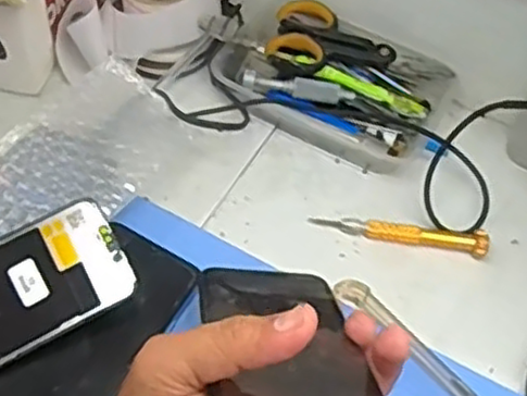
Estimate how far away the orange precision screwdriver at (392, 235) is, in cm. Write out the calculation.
Edge pixels: (309, 222), (490, 239)
Physical size across the line of sight ~ 12.3 cm
Size in pixels = sqrt((490 - 309)**2 + (239 - 222)**2) = 182 px
Focal length ~ 750 px
Depth = focal length * physical size / size in pixels = 750 * 12.3 / 182 = 50.7 cm
